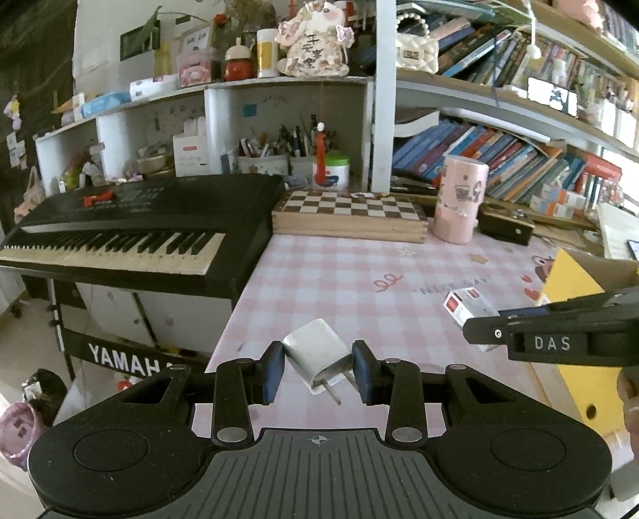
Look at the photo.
If the robot picked up the black Yamaha keyboard located at 189,235, it would carry it to the wooden chessboard box located at 304,213 by moving it to the right in the frame.
To reach the wooden chessboard box located at 304,213, the yellow cardboard box located at 578,272 would have to move horizontally in the image, toward the left.
Pushing the yellow cardboard box located at 578,272 to the black Yamaha keyboard located at 189,235 moves it, in depth from the camera, farther
The answer for where the pink cylinder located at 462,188 is vertically in the image relative to the yellow cardboard box located at 578,272 is up.
To reach the yellow cardboard box located at 578,272, the pink cylinder would have to move horizontally in the image, toward the right.
